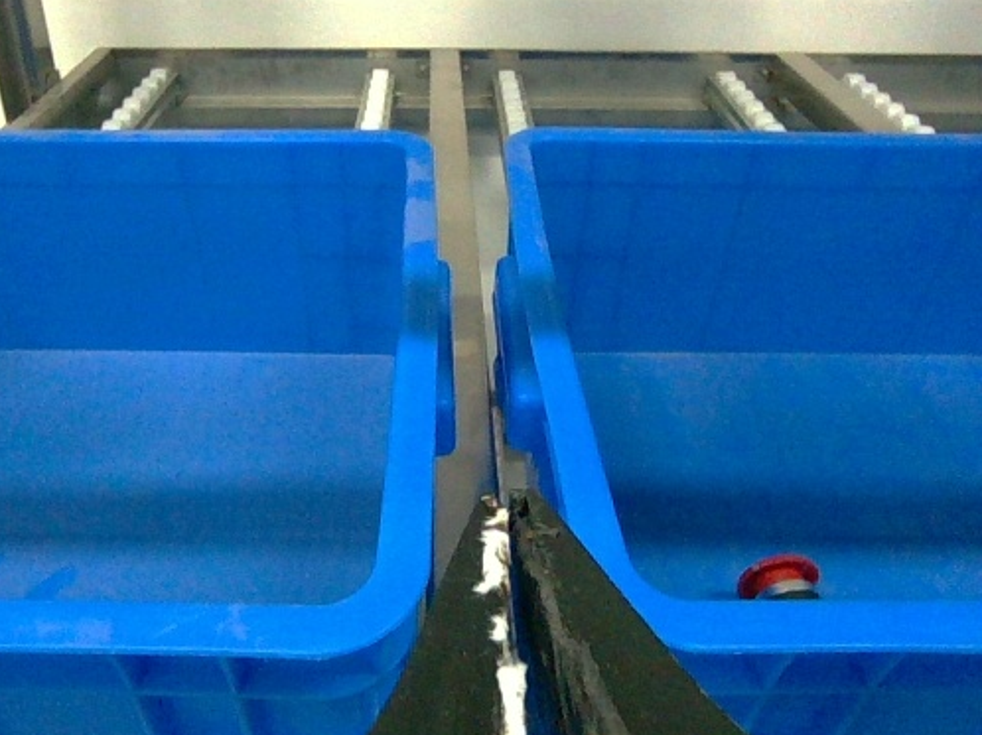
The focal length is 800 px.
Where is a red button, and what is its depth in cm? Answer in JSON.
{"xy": [775, 578], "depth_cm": 36.5}
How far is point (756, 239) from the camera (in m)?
0.476
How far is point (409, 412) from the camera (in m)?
0.265
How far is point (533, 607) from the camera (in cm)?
8.9
